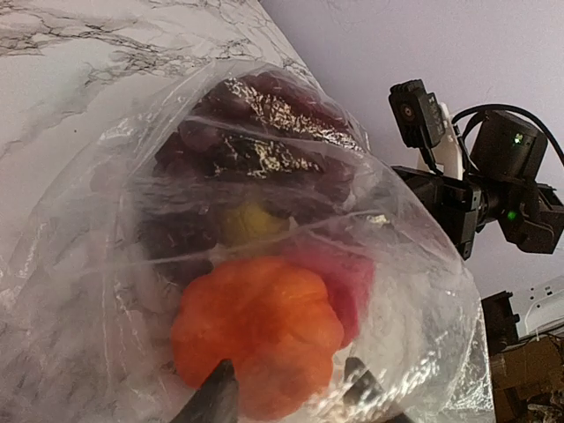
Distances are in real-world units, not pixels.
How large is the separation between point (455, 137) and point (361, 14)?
1.411ft

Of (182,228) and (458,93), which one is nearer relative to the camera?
(182,228)

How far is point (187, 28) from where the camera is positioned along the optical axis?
0.888ft

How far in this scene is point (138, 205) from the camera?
0.496 feet

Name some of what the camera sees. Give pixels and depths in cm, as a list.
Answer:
- bag [88, 292]: 11.7 cm

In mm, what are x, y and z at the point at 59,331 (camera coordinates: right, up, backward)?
(-101, -51, -99)

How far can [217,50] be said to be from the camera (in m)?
0.299

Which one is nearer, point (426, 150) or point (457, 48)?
point (426, 150)

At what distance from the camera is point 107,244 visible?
135 millimetres

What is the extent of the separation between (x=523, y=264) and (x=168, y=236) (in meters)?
0.718

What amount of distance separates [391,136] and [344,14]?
271 millimetres

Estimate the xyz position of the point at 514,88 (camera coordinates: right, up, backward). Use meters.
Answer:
(0.428, 0.243, -0.413)

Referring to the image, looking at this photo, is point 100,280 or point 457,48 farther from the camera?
point 457,48

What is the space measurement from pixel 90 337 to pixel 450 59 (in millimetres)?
632

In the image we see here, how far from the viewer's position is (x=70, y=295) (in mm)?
110

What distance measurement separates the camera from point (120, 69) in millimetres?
182

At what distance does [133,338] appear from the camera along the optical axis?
0.410 feet

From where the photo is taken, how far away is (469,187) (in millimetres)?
201
